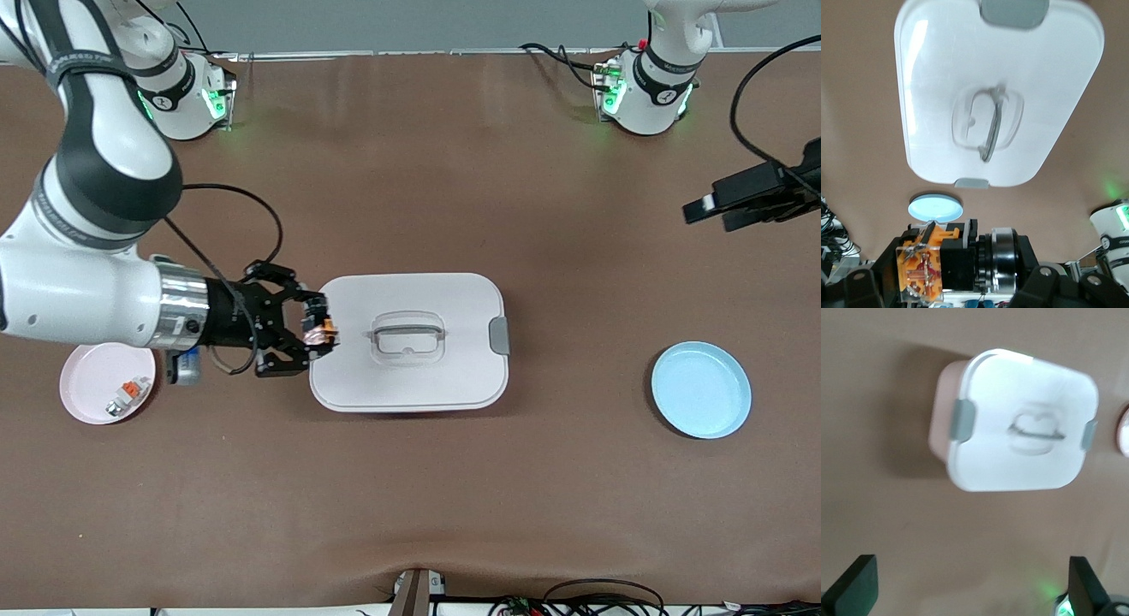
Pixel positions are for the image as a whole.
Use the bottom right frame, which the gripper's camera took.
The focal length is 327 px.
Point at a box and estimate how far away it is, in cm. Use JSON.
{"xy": [999, 397], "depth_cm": 53.3}
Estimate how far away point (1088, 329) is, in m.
0.823
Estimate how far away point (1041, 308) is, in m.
0.722
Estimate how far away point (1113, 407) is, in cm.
97.2
